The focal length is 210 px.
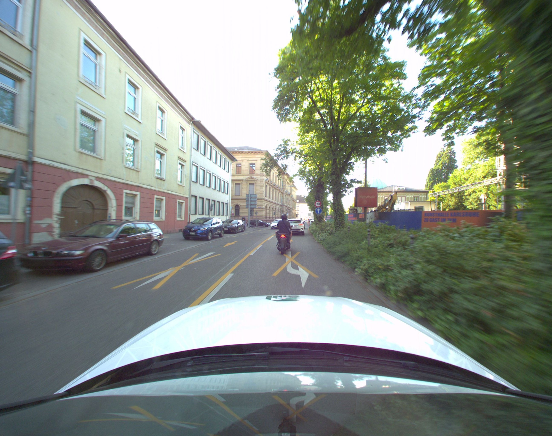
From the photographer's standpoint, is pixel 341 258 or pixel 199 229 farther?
pixel 199 229

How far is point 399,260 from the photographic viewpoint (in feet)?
14.9

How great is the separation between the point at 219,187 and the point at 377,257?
2720cm

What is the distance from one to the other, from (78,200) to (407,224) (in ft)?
60.6

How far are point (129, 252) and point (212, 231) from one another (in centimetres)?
784

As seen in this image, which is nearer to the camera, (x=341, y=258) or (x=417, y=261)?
(x=417, y=261)

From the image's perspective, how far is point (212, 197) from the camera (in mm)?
26995

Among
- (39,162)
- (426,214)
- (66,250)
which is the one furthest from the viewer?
(426,214)

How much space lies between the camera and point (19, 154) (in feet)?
25.0

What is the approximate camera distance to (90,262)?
5.71 m

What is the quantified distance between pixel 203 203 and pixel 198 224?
420 inches

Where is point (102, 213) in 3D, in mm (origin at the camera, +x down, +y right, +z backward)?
(-197, -9644, -11224)

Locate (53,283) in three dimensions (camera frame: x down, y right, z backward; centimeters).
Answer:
(156, -539, -492)

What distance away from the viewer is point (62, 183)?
8.94 meters

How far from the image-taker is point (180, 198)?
19.4 metres

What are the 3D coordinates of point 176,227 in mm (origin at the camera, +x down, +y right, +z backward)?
(926, -9360, -18660)

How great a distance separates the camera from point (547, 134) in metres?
1.99

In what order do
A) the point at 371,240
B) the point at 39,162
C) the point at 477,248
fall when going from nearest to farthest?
the point at 477,248 < the point at 371,240 < the point at 39,162

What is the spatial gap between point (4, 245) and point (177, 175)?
16276 mm

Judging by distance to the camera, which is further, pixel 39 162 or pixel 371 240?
pixel 39 162

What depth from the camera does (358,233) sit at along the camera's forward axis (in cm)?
870

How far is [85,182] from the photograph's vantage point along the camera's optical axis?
9965 mm

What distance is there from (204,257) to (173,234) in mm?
11026
